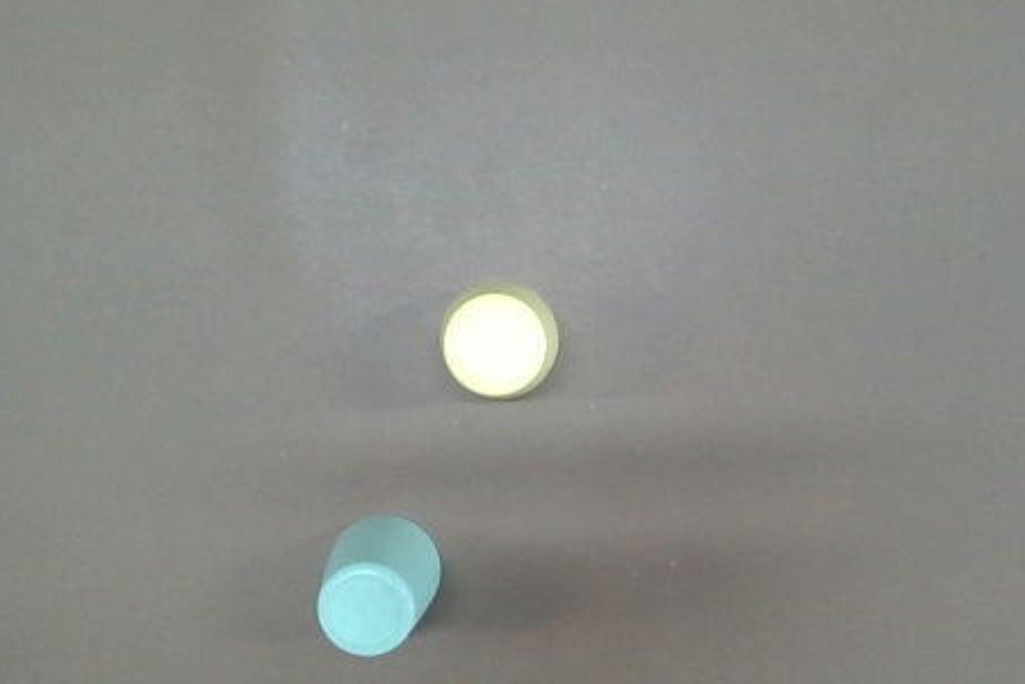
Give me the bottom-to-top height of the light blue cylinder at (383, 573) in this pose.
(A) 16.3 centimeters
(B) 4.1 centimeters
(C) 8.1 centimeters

(C)

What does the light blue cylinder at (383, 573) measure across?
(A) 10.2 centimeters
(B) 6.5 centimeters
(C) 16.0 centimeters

(B)

